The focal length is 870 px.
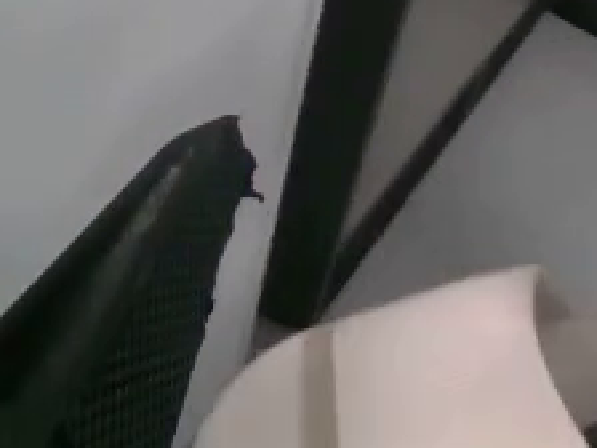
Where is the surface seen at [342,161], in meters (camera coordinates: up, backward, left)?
(0.046, -0.649, -0.033)

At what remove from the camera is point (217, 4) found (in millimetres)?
356

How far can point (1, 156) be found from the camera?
0.274 meters

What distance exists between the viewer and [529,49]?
128.8 cm

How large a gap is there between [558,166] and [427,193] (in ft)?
0.707

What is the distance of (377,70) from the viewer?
583 millimetres

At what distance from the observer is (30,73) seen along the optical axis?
273mm

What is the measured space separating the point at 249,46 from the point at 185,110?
0.050 meters

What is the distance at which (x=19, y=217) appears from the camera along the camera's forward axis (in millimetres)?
292

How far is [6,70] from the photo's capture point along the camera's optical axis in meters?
0.263

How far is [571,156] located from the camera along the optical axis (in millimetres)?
1176

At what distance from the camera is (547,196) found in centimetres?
112.3

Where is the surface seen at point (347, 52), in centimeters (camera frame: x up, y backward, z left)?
(11.4, -58.0, -3.3)

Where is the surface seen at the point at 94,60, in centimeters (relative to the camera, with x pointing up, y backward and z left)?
(5.3, -29.8, 6.3)
